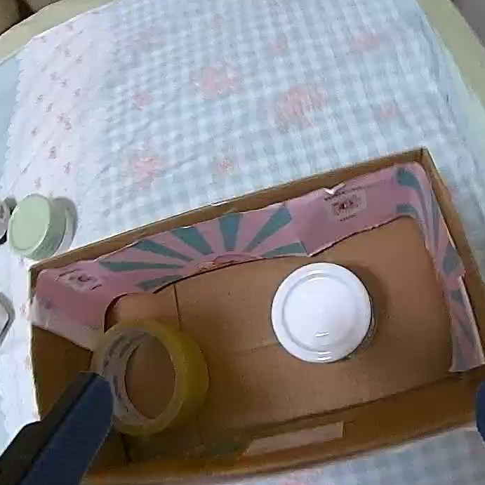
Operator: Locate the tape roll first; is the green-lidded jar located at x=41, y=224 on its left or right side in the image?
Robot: left
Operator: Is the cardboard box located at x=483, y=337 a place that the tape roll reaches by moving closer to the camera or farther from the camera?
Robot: closer
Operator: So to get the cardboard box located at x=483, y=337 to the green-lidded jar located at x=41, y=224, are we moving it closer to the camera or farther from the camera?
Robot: farther
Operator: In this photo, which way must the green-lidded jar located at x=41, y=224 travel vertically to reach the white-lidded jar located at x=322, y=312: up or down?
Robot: down
